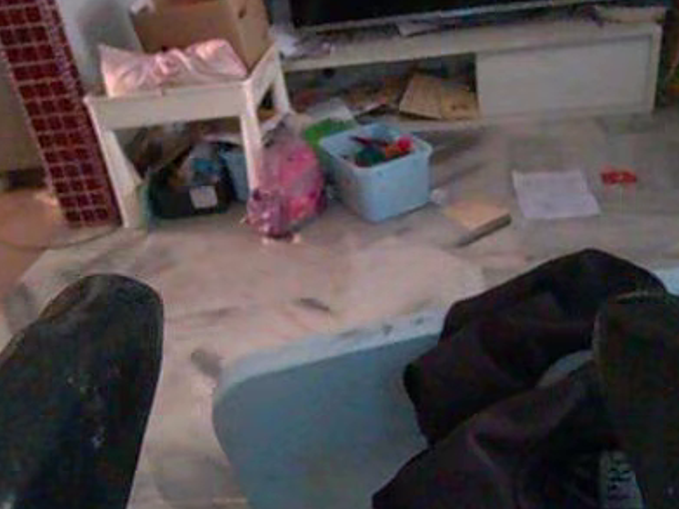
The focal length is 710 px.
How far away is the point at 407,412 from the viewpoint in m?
0.435

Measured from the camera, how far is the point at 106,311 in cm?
8.1

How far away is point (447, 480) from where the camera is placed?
10.72 inches

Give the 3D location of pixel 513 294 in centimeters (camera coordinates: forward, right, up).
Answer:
(43.4, 10.7, -2.5)

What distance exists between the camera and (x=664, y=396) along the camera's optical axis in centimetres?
8.2

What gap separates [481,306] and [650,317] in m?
0.354

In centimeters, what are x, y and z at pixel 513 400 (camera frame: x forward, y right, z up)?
(31.0, 7.7, -6.5)

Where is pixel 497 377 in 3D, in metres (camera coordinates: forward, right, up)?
(0.370, 0.083, -0.065)

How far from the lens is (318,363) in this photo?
427mm

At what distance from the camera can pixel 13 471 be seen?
0.197ft

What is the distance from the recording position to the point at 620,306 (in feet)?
0.301

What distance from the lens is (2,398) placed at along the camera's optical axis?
0.212ft

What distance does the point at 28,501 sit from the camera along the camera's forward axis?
6.0 cm

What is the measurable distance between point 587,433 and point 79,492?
274mm
